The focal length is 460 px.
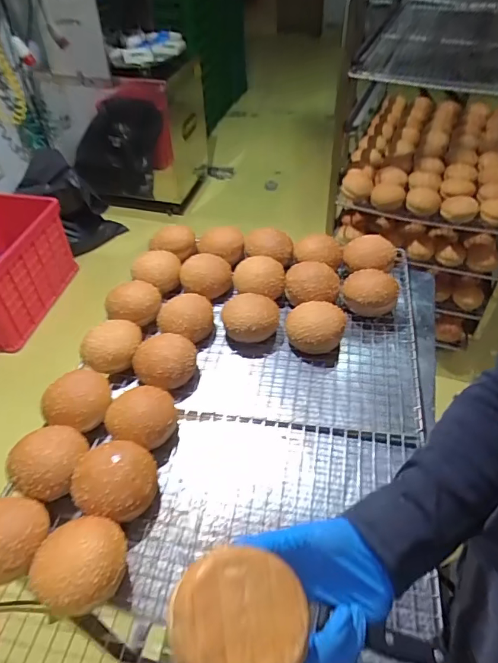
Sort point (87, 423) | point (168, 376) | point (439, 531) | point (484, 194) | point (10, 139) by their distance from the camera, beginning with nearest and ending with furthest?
point (439, 531) < point (87, 423) < point (168, 376) < point (484, 194) < point (10, 139)

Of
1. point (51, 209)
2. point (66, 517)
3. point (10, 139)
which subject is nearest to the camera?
point (66, 517)

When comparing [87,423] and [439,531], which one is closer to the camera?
[439,531]

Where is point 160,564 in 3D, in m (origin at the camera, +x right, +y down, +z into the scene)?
(-0.101, 0.268, 0.525)

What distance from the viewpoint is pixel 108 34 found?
6.048 ft

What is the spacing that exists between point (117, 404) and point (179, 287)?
31.3 cm

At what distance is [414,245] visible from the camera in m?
1.440

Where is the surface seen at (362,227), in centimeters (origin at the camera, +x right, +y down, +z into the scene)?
(37.7, -34.5, 151.5)

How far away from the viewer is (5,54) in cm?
197.1

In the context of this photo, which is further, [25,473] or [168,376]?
[168,376]

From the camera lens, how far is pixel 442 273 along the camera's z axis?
1506mm

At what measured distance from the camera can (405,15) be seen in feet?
4.208

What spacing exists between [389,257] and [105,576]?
669mm

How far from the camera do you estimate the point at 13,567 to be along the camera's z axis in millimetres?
492

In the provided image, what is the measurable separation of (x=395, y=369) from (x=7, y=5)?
87.49 inches

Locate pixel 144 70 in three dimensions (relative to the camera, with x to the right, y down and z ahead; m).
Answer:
(-0.487, -1.218, 2.125)

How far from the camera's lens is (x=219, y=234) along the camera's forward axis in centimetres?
88.9

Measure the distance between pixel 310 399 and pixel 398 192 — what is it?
0.919 m

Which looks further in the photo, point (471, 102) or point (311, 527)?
point (471, 102)

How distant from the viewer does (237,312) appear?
2.426ft

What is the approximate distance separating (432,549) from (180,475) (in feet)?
1.106

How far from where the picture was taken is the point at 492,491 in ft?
1.216

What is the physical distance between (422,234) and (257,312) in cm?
91.8
